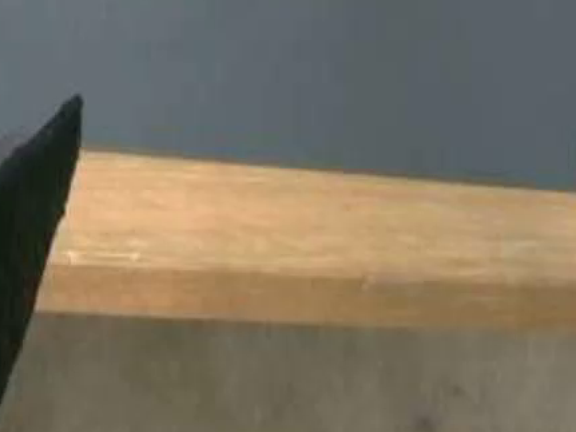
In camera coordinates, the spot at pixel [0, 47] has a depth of 0.248 meters.
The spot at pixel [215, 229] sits 0.216 meters from the camera.
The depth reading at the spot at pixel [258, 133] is 0.239 meters.
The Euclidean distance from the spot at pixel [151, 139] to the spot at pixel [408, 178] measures 0.093 meters.
